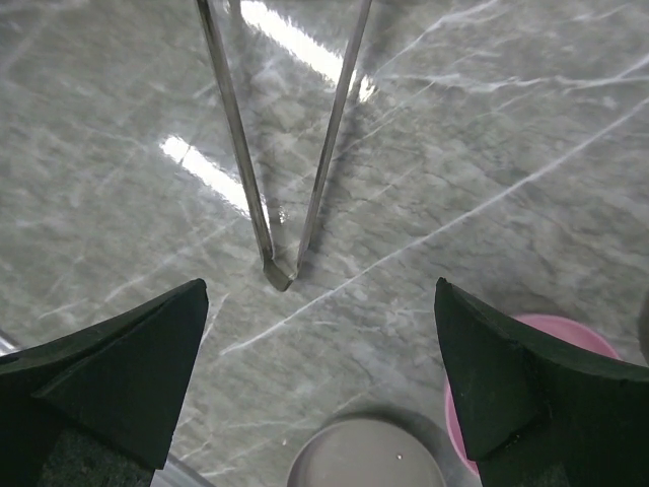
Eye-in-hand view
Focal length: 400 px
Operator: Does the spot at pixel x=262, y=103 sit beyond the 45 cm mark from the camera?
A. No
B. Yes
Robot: A
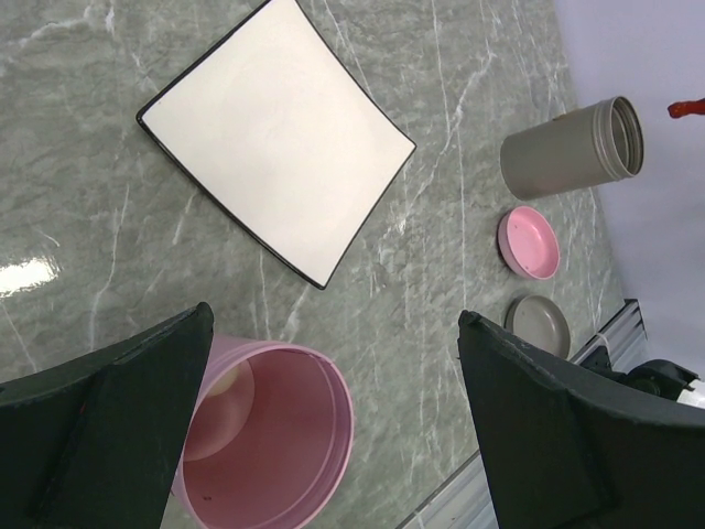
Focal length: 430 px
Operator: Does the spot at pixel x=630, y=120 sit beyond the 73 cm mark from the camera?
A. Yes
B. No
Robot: B
